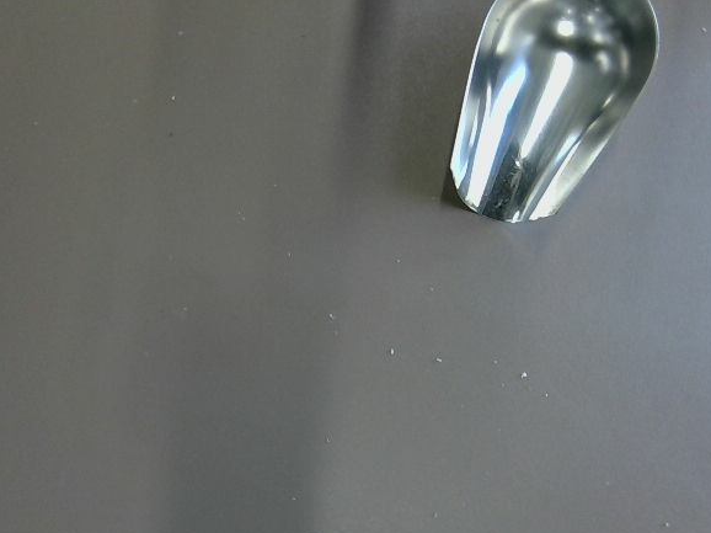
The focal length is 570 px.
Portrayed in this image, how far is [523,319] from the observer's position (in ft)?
1.127

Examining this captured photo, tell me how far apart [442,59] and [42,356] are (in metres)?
0.307

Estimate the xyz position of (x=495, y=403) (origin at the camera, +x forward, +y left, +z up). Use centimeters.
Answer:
(34.1, -8.4, -8.2)

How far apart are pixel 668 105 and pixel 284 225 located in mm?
247

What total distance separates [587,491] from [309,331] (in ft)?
0.626

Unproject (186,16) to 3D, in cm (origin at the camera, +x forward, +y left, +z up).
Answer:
(36.0, 10.7, 15.8)

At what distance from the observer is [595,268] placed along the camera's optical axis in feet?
1.130

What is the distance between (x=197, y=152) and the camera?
35.4cm

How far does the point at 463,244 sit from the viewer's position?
0.347m

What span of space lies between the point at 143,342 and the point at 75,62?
0.182 m

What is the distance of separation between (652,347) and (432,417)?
0.139 metres

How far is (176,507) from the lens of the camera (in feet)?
1.114

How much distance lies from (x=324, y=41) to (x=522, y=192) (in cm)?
15.4

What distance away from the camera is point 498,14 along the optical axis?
32.3cm

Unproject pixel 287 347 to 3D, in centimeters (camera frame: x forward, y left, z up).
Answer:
(34.5, 4.1, -4.9)

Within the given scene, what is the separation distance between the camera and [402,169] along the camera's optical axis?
351 mm

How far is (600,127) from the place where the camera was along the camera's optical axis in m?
0.329

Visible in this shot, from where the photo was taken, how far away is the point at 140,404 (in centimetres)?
34.4
